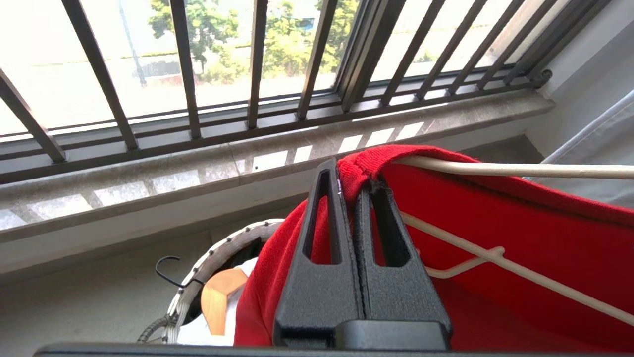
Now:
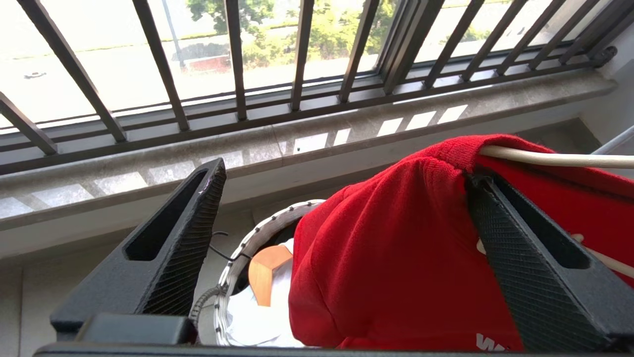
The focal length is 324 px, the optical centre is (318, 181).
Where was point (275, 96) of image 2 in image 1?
[230, 114]
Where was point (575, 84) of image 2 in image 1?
[519, 103]
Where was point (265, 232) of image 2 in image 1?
[220, 255]
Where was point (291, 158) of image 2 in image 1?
[249, 177]
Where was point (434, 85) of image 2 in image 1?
[390, 103]
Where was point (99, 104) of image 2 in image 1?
[32, 122]
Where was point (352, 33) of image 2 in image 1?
[308, 52]
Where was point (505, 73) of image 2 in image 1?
[456, 92]
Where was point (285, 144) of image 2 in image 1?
[242, 162]
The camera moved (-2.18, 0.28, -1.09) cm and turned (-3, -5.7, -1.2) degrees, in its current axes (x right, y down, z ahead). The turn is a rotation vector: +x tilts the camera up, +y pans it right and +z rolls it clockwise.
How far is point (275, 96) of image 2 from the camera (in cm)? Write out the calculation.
Same point in image 1: (230, 114)
Lens distortion: small
With the camera's turn undone = (230, 114) rotated by (3, 5.7, 1.2) degrees = (265, 96)
Disparity in x = 265 - 275 = -10 px
Pixels from centre = 265 - 318 = -53 px
Depth = (focal length * move right - pixels from centre * move ahead) / disparity = (324 * (-2.18) - (-53) * (-1.09)) / (-10) = (-706.32 - 57.77) / (-10) = -764.09 / (-10) = 76.4 cm
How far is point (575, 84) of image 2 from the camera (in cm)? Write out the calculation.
Same point in image 1: (519, 103)
Lens distortion: small
With the camera's turn undone = (519, 103) rotated by (3, 5.7, 1.2) degrees = (572, 83)
Disparity in x = 572 - 575 = -3 px, too small to triangulate
Depth ~ 109.7 cm
